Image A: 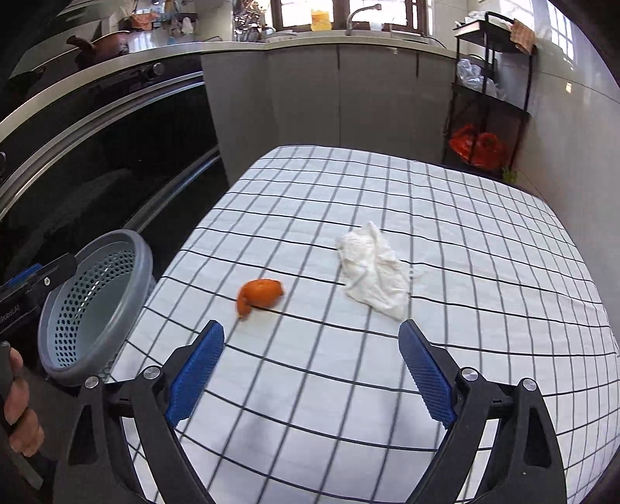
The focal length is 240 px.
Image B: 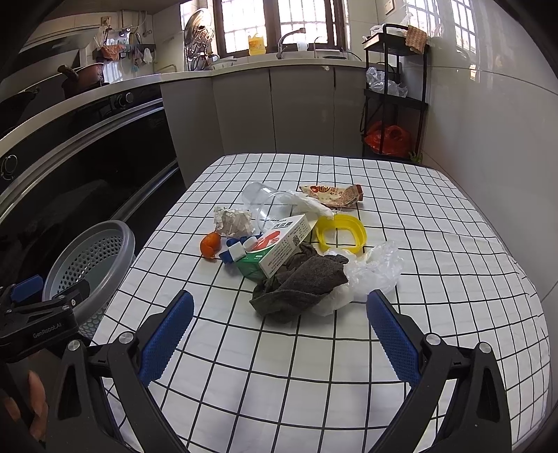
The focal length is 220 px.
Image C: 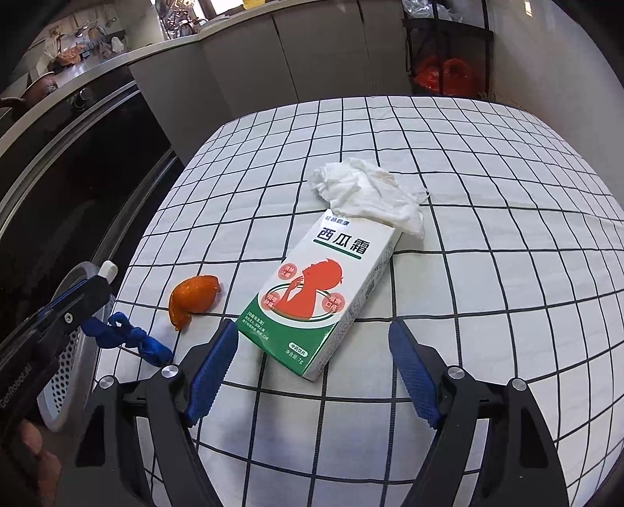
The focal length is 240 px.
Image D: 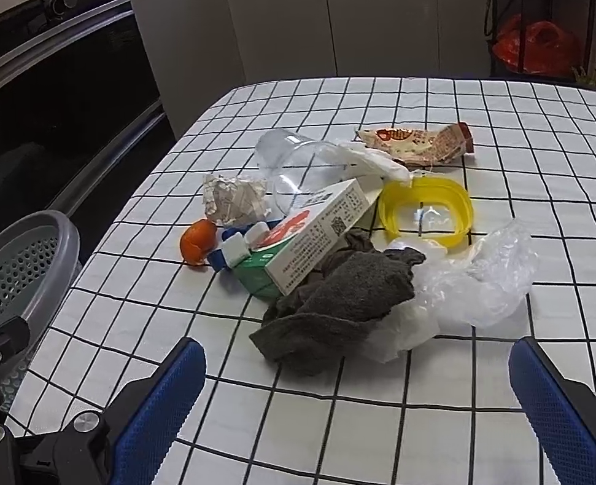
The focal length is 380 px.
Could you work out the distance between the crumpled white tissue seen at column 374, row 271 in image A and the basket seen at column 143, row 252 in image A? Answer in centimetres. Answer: Roughly 29.0 cm
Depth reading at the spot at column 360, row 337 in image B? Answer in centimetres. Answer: Roughly 19.8 cm
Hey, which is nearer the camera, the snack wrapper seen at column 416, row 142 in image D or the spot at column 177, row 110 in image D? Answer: The snack wrapper seen at column 416, row 142 in image D
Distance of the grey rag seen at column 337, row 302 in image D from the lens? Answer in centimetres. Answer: Roughly 18.8 cm
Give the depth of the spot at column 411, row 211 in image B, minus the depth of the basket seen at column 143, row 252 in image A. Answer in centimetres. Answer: 9.1 cm
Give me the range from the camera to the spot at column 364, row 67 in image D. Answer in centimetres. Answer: Roughly 119.9 cm
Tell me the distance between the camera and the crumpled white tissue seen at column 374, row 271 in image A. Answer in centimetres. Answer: Roughly 22.9 cm
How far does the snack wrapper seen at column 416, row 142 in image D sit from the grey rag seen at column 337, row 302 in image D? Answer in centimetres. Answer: Roughly 23.6 cm
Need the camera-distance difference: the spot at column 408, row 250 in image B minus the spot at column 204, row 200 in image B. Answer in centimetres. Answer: Roughly -14.9 cm
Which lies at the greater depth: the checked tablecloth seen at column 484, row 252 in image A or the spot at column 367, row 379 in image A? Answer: The checked tablecloth seen at column 484, row 252 in image A
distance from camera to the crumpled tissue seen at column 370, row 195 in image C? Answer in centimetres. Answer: Roughly 15.5 cm
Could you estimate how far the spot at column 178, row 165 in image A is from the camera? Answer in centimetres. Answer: Roughly 59.3 cm
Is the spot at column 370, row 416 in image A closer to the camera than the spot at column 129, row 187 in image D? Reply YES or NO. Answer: YES
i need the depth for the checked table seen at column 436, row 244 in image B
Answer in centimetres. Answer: Roughly 28.5 cm
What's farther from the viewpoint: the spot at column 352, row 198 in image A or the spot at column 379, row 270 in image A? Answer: The spot at column 352, row 198 in image A
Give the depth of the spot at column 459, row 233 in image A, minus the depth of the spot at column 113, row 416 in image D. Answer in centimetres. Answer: 20.8 cm
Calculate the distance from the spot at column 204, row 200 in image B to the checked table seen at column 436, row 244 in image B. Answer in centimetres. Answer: Roughly 45.2 cm
